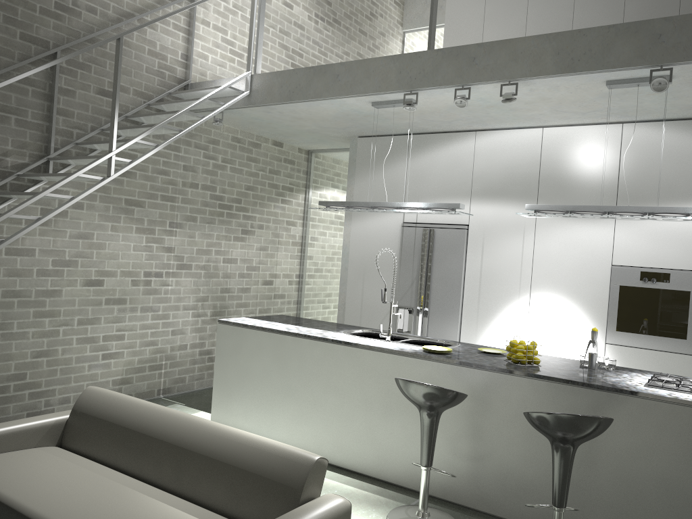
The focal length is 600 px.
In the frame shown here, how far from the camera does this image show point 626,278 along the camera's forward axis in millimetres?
5255

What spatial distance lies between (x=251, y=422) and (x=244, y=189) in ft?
9.90

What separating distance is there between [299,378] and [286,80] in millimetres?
2704

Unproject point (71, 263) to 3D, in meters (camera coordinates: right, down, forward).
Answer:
(-2.44, 0.04, 5.35)

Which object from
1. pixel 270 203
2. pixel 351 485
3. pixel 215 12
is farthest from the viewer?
pixel 270 203

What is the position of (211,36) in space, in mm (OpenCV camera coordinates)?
(-1465, -2420, 6514)

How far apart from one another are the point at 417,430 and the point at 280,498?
1733mm

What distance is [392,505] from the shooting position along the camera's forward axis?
3998 mm

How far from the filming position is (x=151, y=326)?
6.11 metres

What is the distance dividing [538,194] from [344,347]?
251cm

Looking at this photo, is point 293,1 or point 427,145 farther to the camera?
point 293,1

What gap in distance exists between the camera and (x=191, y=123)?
6.37 metres

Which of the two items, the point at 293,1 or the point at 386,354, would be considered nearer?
the point at 386,354

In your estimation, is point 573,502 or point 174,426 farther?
point 573,502

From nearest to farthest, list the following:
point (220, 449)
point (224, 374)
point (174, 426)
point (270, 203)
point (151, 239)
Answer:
point (220, 449) → point (174, 426) → point (224, 374) → point (151, 239) → point (270, 203)

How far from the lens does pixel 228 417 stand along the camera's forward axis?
5254 mm

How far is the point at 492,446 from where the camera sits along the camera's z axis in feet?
12.9

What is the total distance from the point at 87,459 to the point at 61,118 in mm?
3118

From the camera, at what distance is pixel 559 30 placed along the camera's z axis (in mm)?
7741

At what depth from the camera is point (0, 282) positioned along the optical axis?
484 cm

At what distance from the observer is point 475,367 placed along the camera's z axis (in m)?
4.02

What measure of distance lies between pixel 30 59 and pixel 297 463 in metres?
4.05

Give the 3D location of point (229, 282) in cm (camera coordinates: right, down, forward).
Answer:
(-136, 26, 700)
